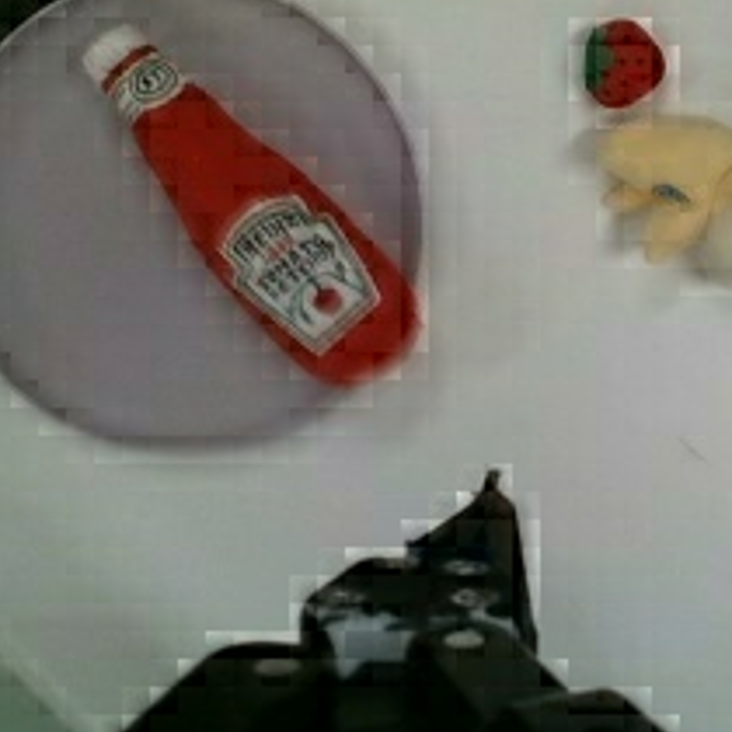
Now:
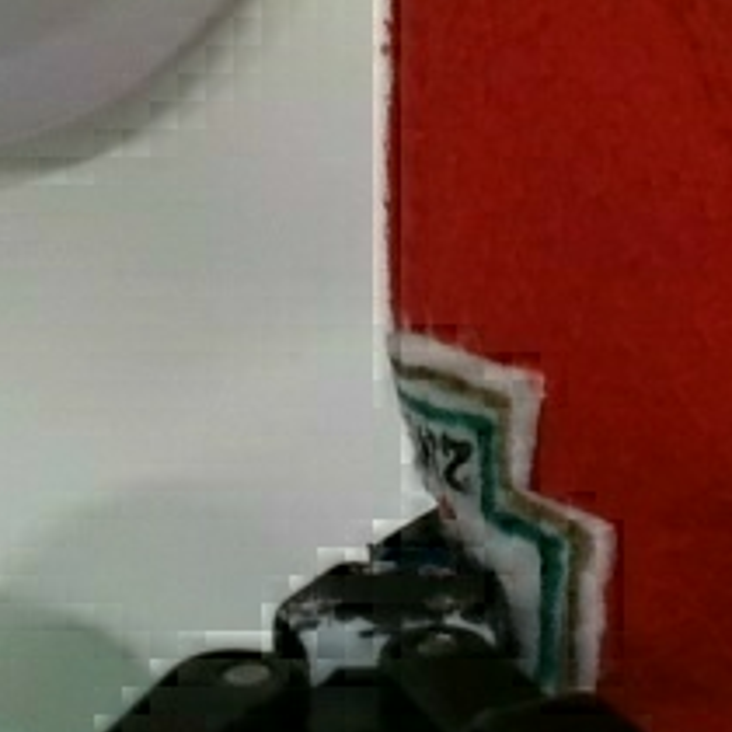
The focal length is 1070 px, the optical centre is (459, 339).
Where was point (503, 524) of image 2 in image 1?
moved
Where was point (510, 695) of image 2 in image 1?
on the gripper
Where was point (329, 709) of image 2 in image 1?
on the gripper
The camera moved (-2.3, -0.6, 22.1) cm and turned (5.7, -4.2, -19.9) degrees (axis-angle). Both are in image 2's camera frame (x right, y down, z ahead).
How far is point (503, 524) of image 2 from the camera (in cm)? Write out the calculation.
In image 1: it moved, so can't triangulate
Estimated depth ≈ 13.1 cm
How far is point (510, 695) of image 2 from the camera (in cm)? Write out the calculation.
In image 1: it moves with the camera, so can't triangulate
Estimated depth ≈ 9.9 cm
